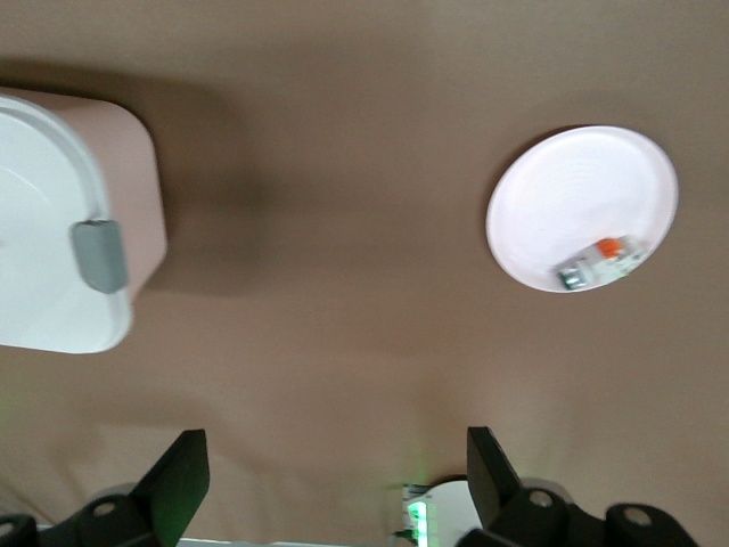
Operator: For the white plate near 596,182, what's the left/right correction for the gripper? Give it in cm. Roughly is fine. Just the number. Count left as positive.
Robot: -25
Operator: How far forward along the approach axis does the white plate near 596,182 sit relative to the gripper's fingertips? Give it in cm. Roughly is fine. Just the number.
Robot: 30
Operator: As viewed from the wrist camera, by how much is the white plate near 596,182 above or below the gripper's line? Give it in cm. Roughly is fine. Just the number. Count down as positive.
Robot: -12
